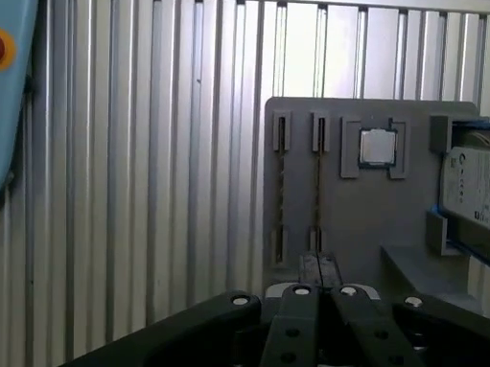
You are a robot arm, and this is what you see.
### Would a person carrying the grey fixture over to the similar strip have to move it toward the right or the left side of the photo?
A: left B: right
A

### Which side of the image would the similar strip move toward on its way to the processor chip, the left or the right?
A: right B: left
A

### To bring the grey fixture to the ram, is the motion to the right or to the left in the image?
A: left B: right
A

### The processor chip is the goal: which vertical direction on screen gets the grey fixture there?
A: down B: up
B

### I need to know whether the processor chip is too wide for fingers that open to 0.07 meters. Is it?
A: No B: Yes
A

